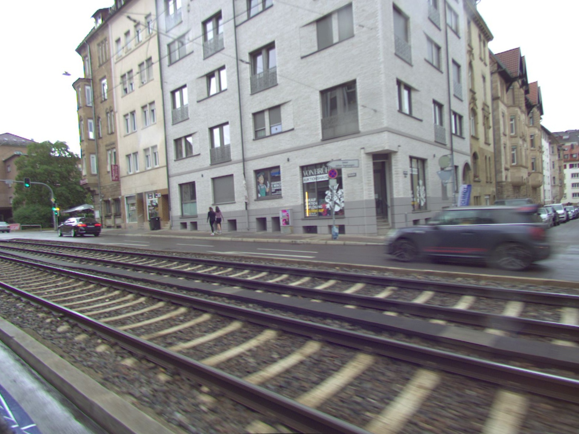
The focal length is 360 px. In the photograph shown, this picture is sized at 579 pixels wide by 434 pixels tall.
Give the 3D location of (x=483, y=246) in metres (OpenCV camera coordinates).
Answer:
(4.35, 0.64, 8.15)

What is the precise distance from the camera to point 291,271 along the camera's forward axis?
8383 millimetres

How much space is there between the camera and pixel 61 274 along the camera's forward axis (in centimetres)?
983

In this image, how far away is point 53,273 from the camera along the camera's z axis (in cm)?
1029

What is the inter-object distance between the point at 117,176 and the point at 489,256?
109 ft

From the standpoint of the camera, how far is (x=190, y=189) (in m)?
26.8

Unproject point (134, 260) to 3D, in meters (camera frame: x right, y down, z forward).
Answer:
(-5.53, 1.50, 12.76)

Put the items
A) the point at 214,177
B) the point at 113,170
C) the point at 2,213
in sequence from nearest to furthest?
the point at 214,177 → the point at 113,170 → the point at 2,213

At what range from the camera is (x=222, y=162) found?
2387cm

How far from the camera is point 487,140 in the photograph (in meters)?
32.6

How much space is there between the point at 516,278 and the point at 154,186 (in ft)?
92.9

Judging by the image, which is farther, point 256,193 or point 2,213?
point 2,213

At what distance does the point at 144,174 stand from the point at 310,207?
58.2ft

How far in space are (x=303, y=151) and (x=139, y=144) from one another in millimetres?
18168

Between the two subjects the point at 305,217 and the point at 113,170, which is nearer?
the point at 305,217

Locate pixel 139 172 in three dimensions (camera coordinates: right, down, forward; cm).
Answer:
(-1306, -376, 3132)

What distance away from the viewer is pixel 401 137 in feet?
57.9

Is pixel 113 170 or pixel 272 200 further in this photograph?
pixel 113 170

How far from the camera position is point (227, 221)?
2381 cm

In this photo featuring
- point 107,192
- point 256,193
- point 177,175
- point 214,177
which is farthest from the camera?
point 107,192

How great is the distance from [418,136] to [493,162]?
19.7 meters

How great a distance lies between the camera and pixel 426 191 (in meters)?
20.4

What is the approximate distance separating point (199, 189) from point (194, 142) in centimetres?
337
